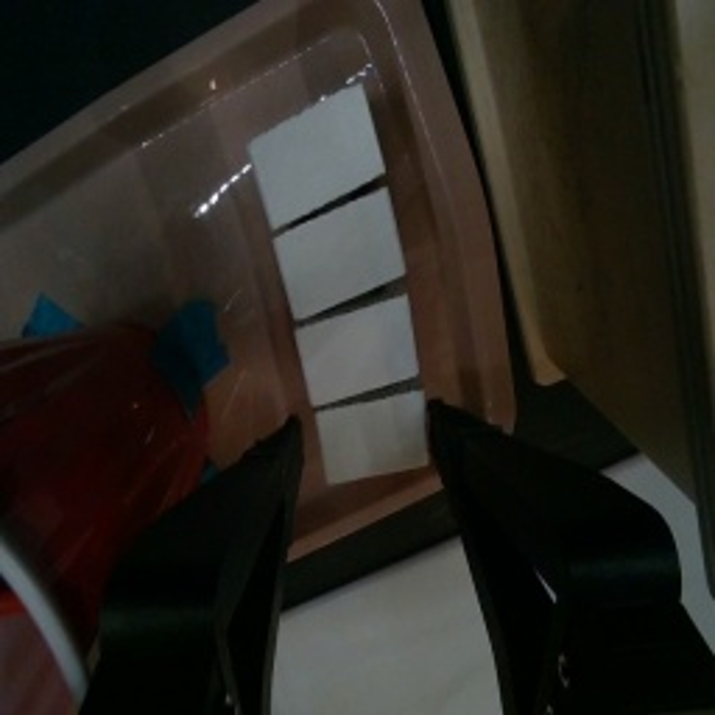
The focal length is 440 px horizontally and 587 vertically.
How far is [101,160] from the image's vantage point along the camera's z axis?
6.26 inches

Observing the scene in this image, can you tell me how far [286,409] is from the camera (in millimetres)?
180

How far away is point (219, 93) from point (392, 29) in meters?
0.06

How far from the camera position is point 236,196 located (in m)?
0.16

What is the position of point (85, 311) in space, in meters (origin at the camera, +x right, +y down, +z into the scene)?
(-0.109, -0.015, 0.173)

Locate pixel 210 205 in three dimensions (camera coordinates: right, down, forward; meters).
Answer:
(-0.055, -0.044, 0.162)

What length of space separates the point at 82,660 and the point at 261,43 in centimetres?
13.9

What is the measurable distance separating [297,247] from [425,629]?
146 mm

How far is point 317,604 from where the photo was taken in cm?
20.2

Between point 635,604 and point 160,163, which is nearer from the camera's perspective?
point 635,604

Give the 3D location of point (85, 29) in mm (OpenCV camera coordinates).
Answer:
(-96, -87, 152)

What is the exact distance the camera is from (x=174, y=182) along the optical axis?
16.1cm

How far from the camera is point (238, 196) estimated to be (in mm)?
161

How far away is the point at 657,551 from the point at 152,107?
0.17 metres

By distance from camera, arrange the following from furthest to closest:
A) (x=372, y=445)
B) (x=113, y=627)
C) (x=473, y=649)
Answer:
1. (x=473, y=649)
2. (x=372, y=445)
3. (x=113, y=627)

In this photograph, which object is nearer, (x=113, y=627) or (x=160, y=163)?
(x=113, y=627)

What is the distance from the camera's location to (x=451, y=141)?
0.15 meters

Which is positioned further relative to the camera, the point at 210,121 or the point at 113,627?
the point at 210,121

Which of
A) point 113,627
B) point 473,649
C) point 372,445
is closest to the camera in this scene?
point 113,627

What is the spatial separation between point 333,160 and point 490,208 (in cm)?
6.6

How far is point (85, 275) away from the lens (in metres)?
0.17

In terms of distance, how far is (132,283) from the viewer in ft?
0.56

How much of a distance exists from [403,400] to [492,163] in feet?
0.24
